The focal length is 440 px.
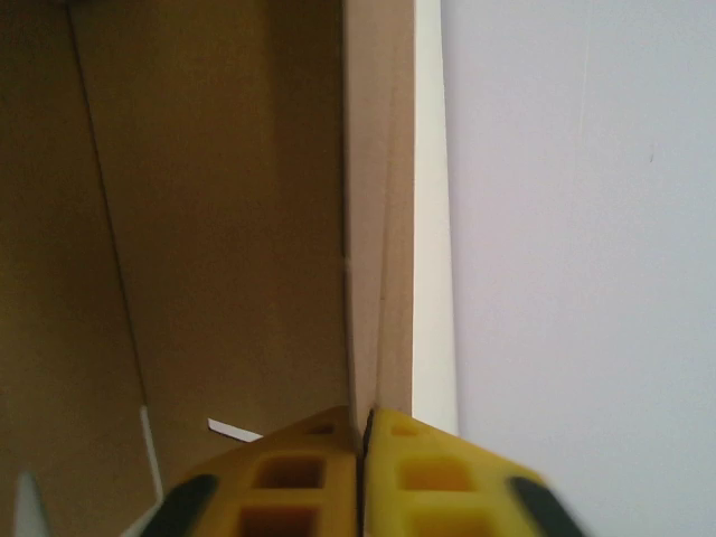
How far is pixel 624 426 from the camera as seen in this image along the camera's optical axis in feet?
1.574

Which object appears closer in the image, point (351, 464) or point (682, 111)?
point (351, 464)

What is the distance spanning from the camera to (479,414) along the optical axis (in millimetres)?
568

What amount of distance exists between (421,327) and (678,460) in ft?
1.084

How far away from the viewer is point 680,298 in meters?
0.396

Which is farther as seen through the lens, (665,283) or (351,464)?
(665,283)

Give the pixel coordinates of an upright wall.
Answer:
[380,224]

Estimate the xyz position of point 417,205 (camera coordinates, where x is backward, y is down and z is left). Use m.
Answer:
(-0.377, -0.054, -0.049)

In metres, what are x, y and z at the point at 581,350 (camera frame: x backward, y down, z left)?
(-0.464, 0.088, -0.235)

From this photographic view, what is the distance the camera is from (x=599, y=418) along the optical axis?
0.490m

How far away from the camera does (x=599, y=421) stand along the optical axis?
491mm

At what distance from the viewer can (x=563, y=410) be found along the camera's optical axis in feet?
1.659

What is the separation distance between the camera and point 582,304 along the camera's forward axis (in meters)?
0.441

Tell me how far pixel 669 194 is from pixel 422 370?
0.265 metres

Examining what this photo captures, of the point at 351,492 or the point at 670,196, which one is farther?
the point at 670,196

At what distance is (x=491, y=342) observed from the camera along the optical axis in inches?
20.15

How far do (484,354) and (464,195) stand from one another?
0.197m

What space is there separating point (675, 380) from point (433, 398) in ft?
0.789
